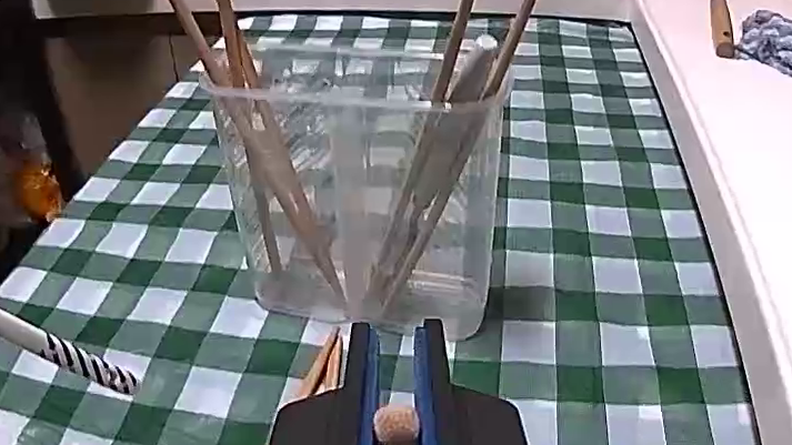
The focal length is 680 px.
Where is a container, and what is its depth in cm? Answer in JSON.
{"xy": [353, 121], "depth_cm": 32.5}
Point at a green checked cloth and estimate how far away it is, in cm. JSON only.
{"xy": [607, 336], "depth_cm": 38.0}
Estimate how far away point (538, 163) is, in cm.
53.7
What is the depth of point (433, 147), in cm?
32.5
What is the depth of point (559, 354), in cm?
37.1
